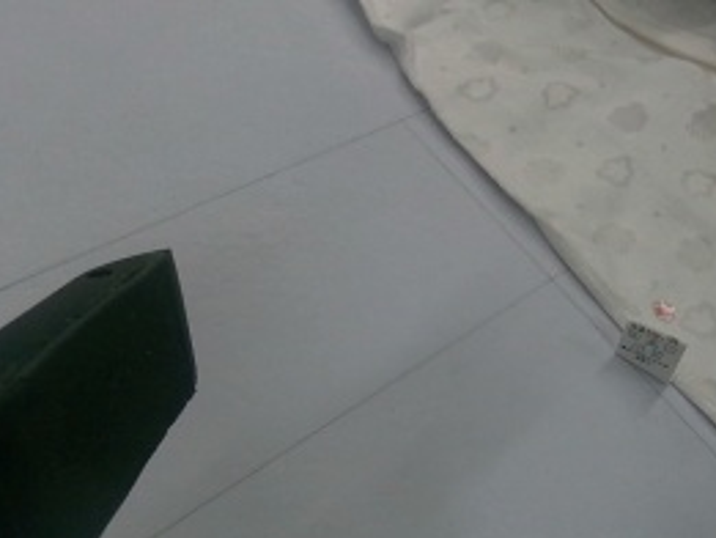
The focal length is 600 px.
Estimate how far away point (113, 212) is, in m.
0.201
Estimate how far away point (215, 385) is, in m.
0.177
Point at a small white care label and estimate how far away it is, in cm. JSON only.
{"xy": [651, 349], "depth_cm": 19.1}
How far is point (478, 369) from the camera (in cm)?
19.3
